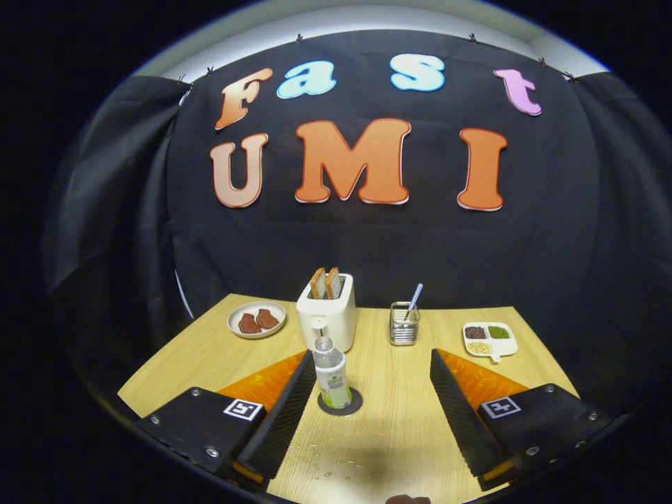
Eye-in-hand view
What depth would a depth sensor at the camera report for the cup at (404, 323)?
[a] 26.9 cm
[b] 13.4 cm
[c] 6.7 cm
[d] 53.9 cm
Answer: d
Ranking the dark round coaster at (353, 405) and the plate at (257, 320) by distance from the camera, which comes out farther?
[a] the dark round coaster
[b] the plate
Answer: b
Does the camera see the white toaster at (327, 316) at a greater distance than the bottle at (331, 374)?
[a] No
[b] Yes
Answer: b
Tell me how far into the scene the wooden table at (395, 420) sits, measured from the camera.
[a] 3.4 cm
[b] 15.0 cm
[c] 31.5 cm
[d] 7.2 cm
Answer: c
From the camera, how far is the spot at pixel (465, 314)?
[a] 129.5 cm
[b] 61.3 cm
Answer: b
